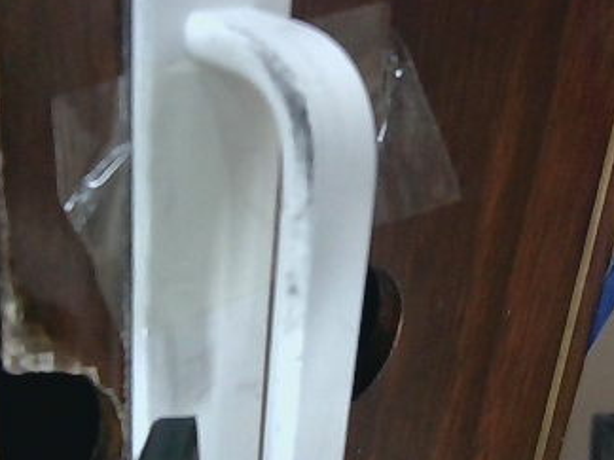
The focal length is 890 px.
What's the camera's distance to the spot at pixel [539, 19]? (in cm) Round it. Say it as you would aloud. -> Twenty-one centimetres
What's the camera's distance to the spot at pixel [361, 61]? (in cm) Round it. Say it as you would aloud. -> Seventeen centimetres
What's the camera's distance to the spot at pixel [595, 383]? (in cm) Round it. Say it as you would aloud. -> Twenty-nine centimetres
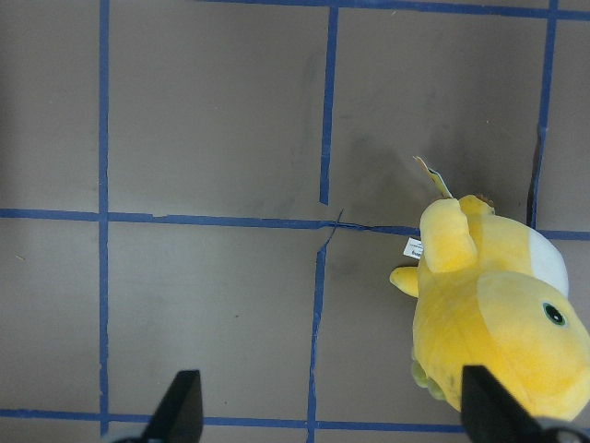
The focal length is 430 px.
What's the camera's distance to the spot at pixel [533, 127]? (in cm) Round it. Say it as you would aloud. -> Forty-six centimetres
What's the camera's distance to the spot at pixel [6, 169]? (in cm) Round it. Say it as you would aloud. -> Forty-six centimetres
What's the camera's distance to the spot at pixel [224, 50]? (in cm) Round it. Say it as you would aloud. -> Forty-five centimetres
